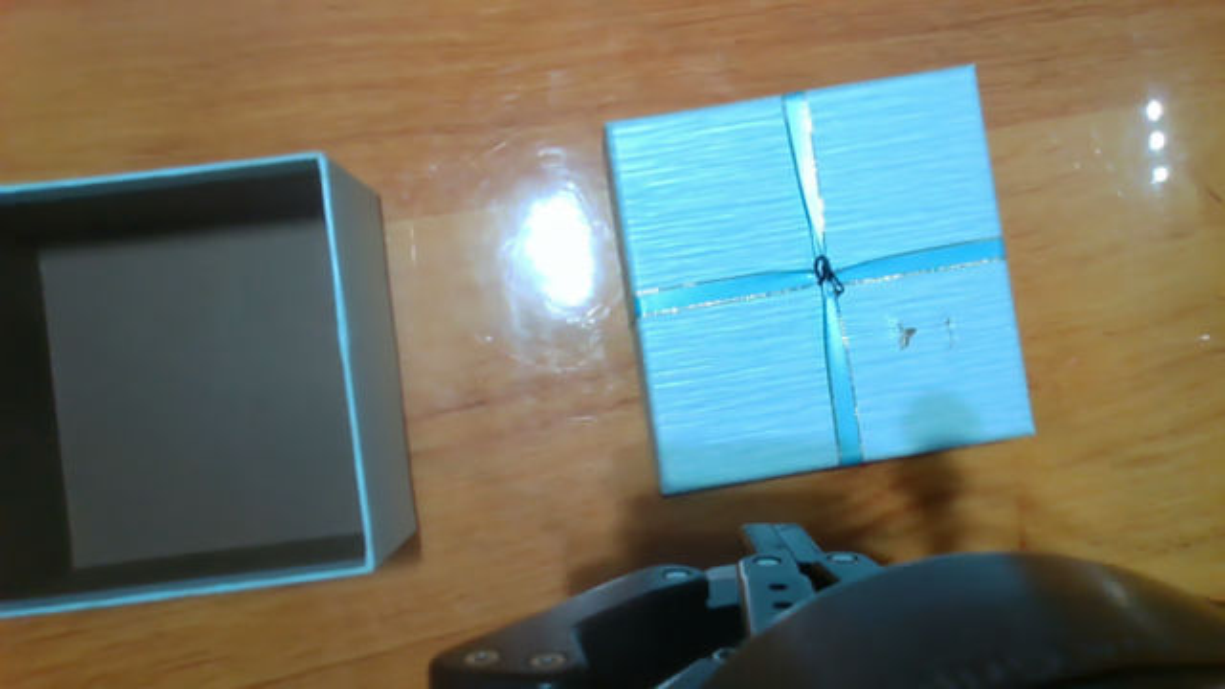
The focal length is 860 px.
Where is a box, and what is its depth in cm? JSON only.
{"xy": [205, 443], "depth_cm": 36.6}
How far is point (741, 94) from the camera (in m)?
0.380
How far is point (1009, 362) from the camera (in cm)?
34.9
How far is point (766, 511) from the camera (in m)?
0.378
